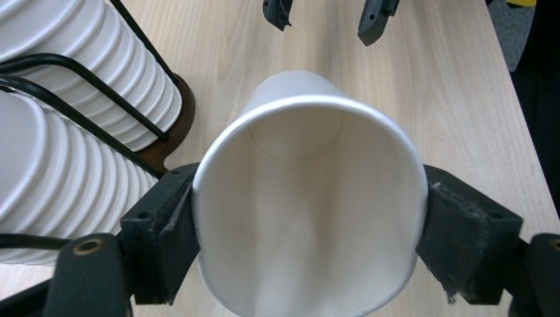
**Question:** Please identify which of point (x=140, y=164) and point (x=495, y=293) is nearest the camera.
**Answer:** In this photo, of point (x=140, y=164) and point (x=495, y=293), the one closer to the camera is point (x=495, y=293).

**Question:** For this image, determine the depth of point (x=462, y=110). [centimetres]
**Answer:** The camera is separated from point (x=462, y=110) by 22.9 cm.

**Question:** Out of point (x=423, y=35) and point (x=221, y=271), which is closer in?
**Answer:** Depth-wise, of point (x=423, y=35) and point (x=221, y=271), the nearer is point (x=221, y=271).

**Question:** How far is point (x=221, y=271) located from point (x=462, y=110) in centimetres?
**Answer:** Between point (x=221, y=271) and point (x=462, y=110), the distance is 22.9 cm.

